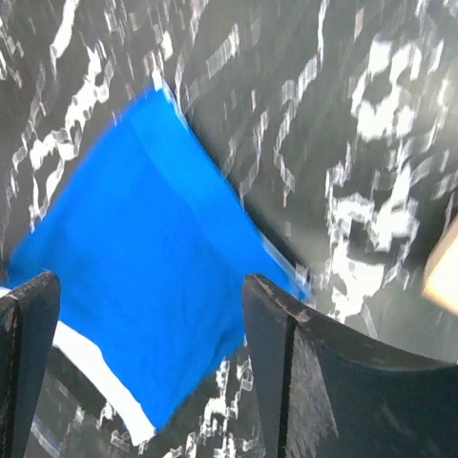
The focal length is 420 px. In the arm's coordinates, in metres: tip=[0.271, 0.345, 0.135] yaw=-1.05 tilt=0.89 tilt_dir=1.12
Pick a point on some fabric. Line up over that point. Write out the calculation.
Fabric: pixel (148, 240)
Where the gripper would land: (267, 235)
Offset right in the picture ≈ -0.084 m
Offset up in the picture ≈ -0.012 m
Picture right, in the arm's axes = (cos(yaw), sin(yaw)) = (cos(-1.05), sin(-1.05)) = (0.498, -0.867)
Picture up, in the arm's axes = (-sin(yaw), cos(yaw)) = (0.867, 0.498)
Move = offset right · picture right + offset up · picture up = -0.084 · (0.498, -0.867) + (-0.012) · (0.867, 0.498) = (-0.052, 0.067) m
New position = tip + move = (0.271, 0.345) + (-0.052, 0.067) = (0.219, 0.412) m
Length of the move = √((-0.052)² + 0.067²) = 0.085 m
Lined up already (within 0.02 m)? 0.085 ≥ 0.02, so no
